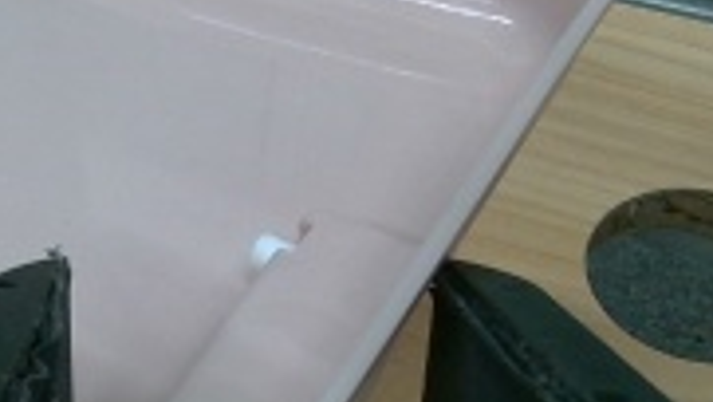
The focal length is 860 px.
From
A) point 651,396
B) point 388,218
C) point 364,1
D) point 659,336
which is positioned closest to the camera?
point 651,396

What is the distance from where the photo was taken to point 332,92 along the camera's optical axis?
163 millimetres

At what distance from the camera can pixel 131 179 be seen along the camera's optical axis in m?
0.149

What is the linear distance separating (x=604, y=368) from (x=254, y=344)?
0.037m

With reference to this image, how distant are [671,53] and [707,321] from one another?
0.087 metres

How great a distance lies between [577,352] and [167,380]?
5.5 centimetres

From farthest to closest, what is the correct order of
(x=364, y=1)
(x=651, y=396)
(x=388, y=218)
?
(x=364, y=1) → (x=388, y=218) → (x=651, y=396)

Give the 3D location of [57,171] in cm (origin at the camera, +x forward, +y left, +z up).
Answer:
(15.2, 5.5, 0.6)

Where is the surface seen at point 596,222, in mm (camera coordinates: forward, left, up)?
(234, -59, -6)

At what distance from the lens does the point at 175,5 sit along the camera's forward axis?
0.592 feet

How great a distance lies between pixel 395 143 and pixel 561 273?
0.299 feet

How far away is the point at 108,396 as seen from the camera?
108 millimetres

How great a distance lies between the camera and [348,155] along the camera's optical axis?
0.149 meters

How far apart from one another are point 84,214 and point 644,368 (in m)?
0.134

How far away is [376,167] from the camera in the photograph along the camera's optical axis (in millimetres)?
146

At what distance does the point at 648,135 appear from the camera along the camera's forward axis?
0.252 meters

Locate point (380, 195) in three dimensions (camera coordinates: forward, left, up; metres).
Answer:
(0.141, -0.003, 0.001)

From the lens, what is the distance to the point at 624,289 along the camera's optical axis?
0.224 meters

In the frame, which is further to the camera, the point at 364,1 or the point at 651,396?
the point at 364,1

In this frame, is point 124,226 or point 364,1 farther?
point 364,1

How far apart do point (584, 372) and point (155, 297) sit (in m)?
0.069

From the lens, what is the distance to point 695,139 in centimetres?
25.0

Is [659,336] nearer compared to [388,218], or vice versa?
[388,218]
